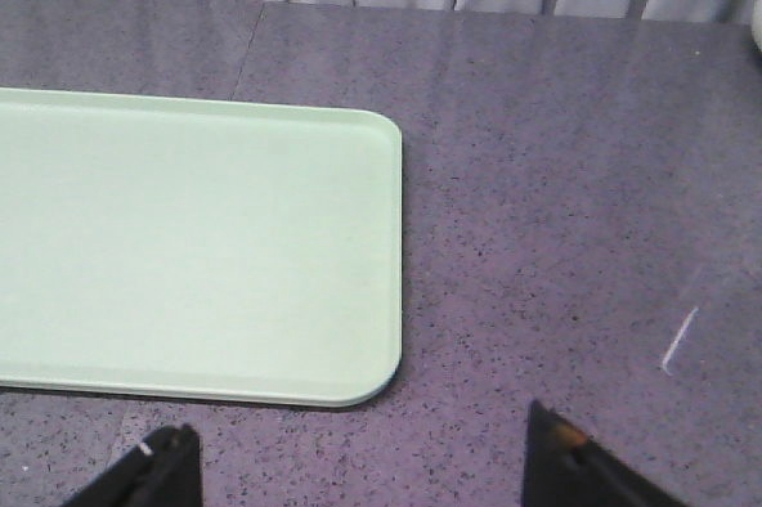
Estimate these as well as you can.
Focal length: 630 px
The sideways correction needed to align the end effector with the tray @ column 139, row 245 is 13.0 cm left.
